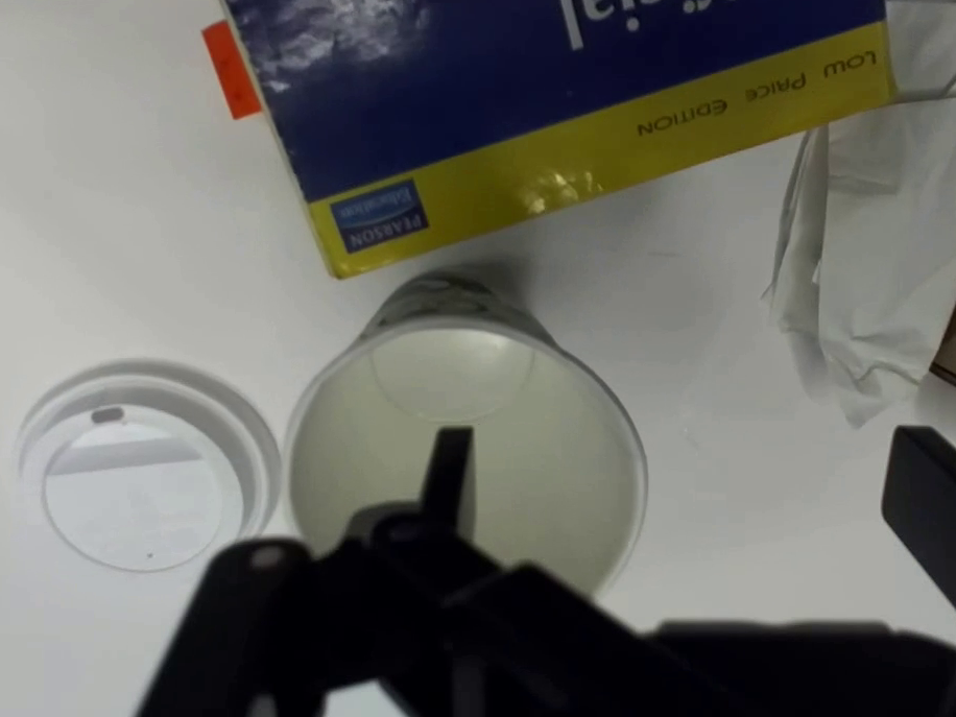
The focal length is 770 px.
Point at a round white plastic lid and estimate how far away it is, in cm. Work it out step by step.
Pixel: (149, 467)
Edges: (114, 363), (180, 563)
Size in the image = sqrt((180 - 114)**2 + (563 - 363)**2) = 211 px
Physical size ~ 7.9 cm
Distance from the camera = focal length * physical size / size in the image = 770 * 7.9 / 211 = 28.8 cm
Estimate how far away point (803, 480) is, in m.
0.34
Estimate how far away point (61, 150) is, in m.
0.25
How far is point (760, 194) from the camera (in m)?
0.29
